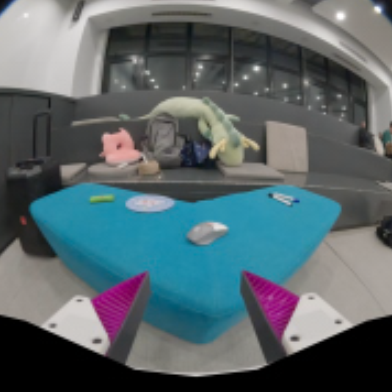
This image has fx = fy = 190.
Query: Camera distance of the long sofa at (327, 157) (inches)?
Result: Roughly 69.7 in
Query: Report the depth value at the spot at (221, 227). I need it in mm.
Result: Roughly 537 mm
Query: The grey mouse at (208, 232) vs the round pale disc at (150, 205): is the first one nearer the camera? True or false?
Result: True
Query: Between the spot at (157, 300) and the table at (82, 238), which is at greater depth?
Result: The table at (82, 238)
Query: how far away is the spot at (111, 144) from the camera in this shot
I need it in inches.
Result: Roughly 55.7 in
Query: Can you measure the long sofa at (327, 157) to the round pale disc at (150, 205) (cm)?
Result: Roughly 200.2 cm
